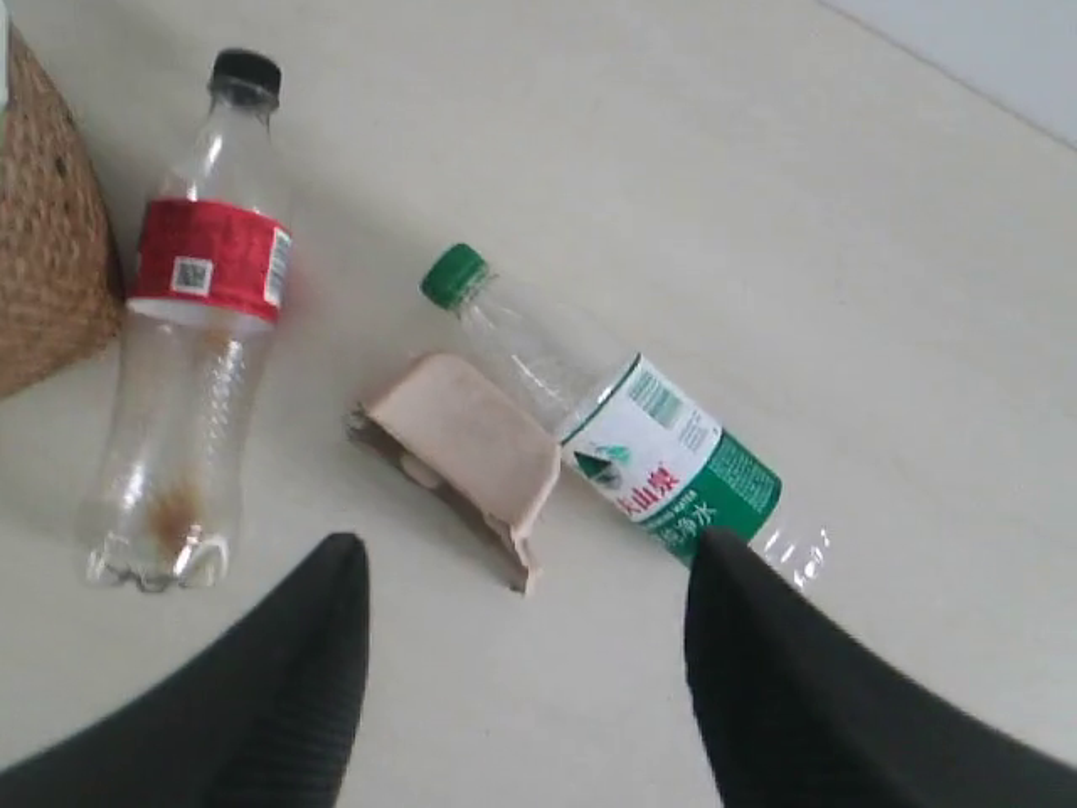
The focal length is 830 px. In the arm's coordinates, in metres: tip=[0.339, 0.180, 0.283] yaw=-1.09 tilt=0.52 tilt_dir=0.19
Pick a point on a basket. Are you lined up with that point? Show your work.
Basket: at (61, 276)
Where the gripper would land: (421, 517)
Error right in the picture ~ -0.139 m
Error up in the picture ~ 0.088 m
Picture right, in the arm's axes = (cos(yaw), sin(yaw)) = (cos(-1.09), sin(-1.09)) = (0.462, -0.887)
Picture up, in the arm's axes = (-sin(yaw), cos(yaw)) = (0.887, 0.462)
Move = error right * picture right + error up * picture up = -0.139 * (0.462, -0.887) + 0.088 * (0.887, 0.462) = (0.014, 0.164) m
New position = tip + move = (0.339, 0.180) + (0.014, 0.164) = (0.353, 0.344) m
Distance to move = sqrt(0.014**2 + 0.164**2) = 0.165 m
Lined up (within 0.02 m)? 0.165 >= 0.02, so no
